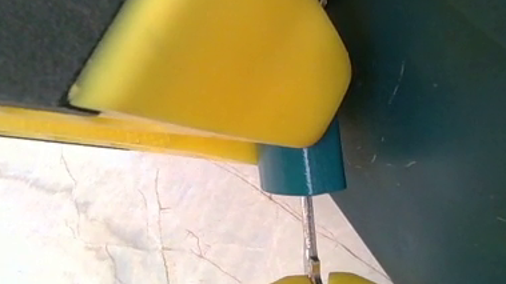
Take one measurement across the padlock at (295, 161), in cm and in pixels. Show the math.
Actual span ≈ 1.4 cm
Opposite edges: (259, 166), (342, 155)
Span in pixels = √((342 - 259)² + (166 - 155)²) = 84 px
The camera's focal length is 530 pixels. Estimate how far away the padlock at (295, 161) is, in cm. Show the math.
Depth = focal length × actual span / span in pixels = 530 × 1.4 / 84 = 8.8 cm
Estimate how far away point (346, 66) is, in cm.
8.1
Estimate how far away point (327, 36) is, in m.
0.074
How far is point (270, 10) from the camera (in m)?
0.063
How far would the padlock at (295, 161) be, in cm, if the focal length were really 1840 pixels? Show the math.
Depth = focal length × actual span / span in pixels = 1840 × 1.4 / 84 = 30.7 cm
